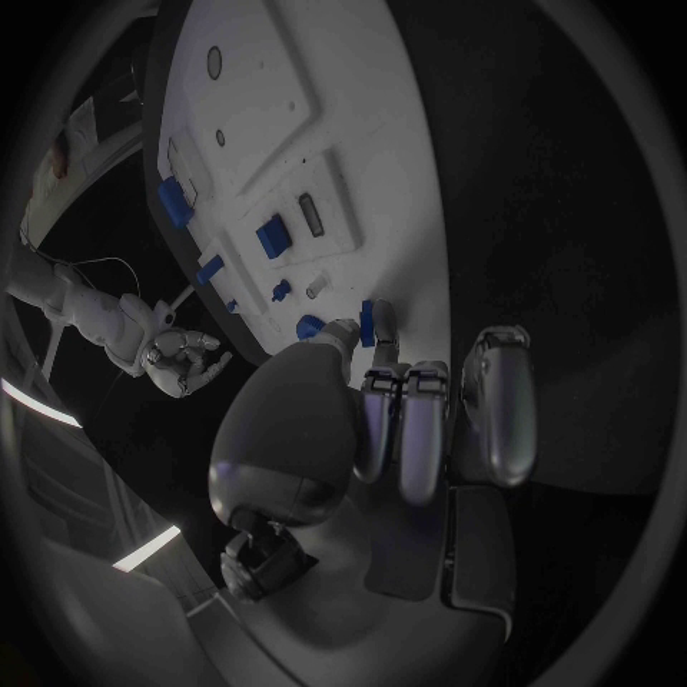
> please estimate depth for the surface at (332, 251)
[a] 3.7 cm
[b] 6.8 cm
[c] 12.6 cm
c
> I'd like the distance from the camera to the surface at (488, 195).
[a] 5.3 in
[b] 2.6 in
b
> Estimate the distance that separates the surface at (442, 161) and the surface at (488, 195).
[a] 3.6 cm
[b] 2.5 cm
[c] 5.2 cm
b
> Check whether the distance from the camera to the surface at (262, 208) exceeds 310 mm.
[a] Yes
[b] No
b
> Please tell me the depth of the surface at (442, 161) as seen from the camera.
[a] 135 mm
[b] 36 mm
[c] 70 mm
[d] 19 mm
c
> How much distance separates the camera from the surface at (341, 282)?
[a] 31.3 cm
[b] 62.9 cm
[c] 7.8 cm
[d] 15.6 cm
d
